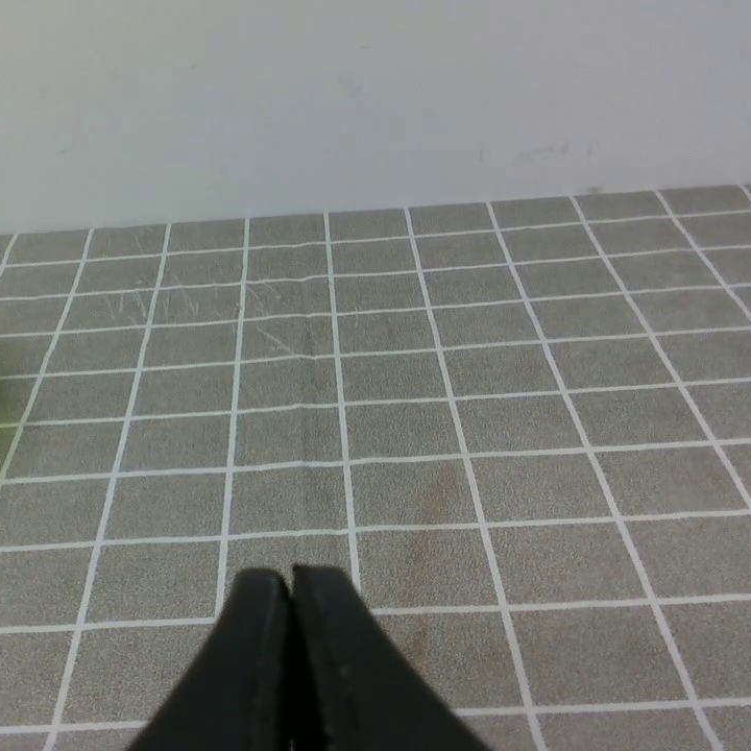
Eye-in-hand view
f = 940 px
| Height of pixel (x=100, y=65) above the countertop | 104 millimeters |
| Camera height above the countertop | 262 millimeters |
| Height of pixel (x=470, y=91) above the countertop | 73 millimeters |
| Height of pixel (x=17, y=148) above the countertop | 57 millimeters |
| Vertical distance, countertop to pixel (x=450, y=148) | 39 millimeters |
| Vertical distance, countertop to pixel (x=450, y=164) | 29 millimeters |
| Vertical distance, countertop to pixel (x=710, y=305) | 0 millimeters |
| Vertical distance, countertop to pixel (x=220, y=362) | 0 millimeters |
